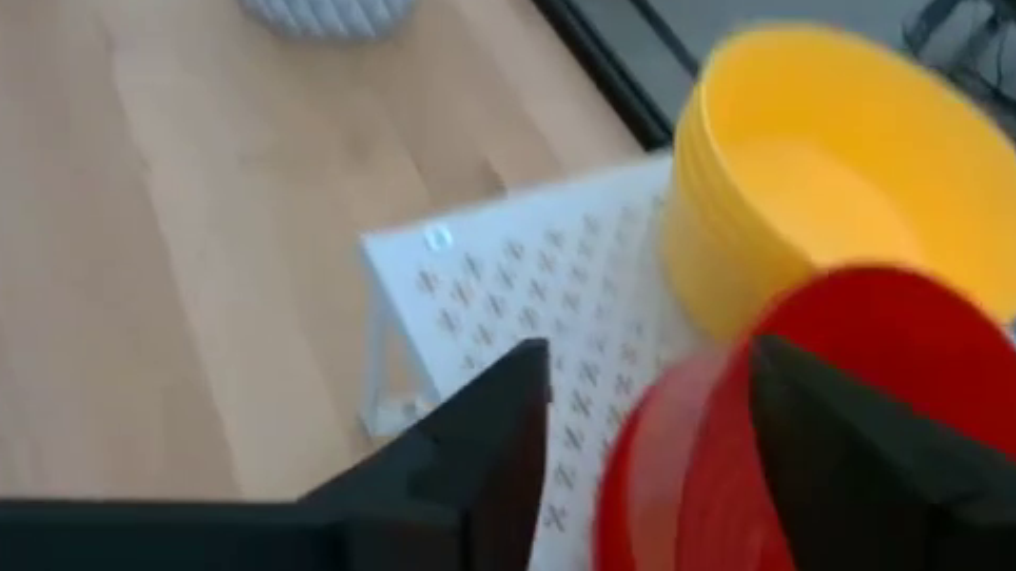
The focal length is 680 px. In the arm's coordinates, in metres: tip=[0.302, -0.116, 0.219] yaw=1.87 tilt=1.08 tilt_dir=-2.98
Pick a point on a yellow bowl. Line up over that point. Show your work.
Yellow bowl: pixel (844, 167)
Going straight down, the gripper lands: below the image
Error right in the image ~ 0.105 m
Error up in the image ~ 0.130 m
Image right, in the arm's axes = (cos(yaw), sin(yaw)) = (cos(1.87), sin(1.87)) = (-0.295, 0.956)
Image up, in the arm's axes = (-sin(yaw), cos(yaw)) = (-0.956, -0.295)
Move = error right * image right + error up * image up = 0.105 * (-0.295, 0.956) + 0.130 * (-0.956, -0.295) = (-0.155, 0.062) m
Target = tip + move = (0.302, -0.116) + (-0.155, 0.062) = (0.147, -0.054) m
Distance to move = sqrt((-0.155)**2 + 0.062**2) = 0.167 m
Lined up already (within 0.02 m)? 0.167 >= 0.02, so no
